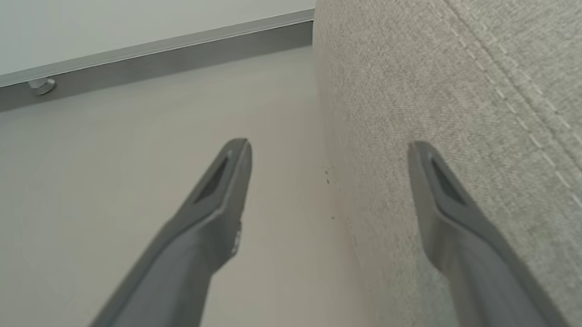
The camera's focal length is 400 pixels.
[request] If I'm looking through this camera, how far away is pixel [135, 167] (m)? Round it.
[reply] 0.52 m
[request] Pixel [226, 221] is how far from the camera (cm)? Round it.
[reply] 9 cm
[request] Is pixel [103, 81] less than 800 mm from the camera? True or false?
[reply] true
